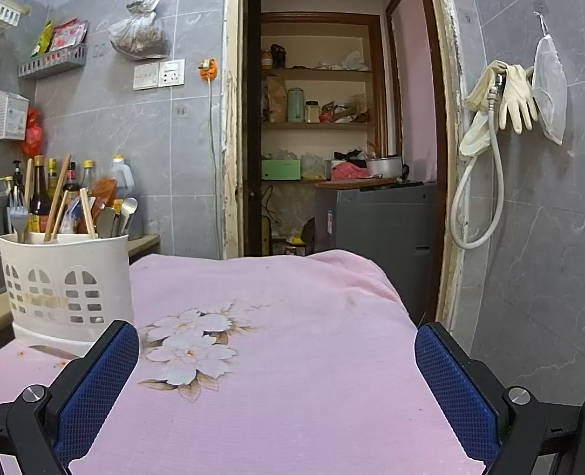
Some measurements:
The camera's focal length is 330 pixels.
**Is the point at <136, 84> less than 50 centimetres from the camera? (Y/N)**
N

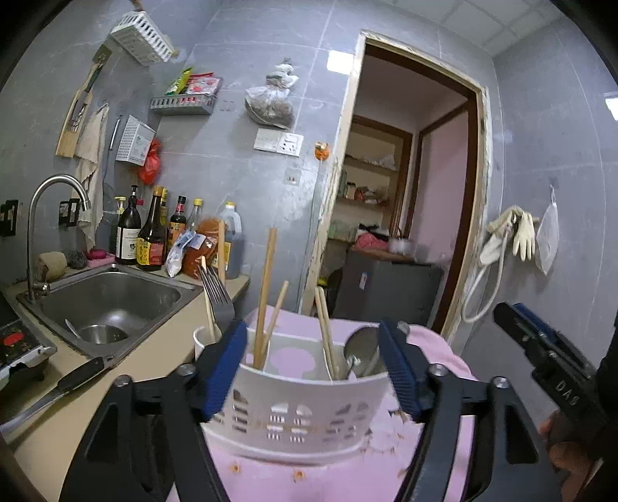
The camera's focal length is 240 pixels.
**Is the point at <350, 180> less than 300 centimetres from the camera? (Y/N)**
Y

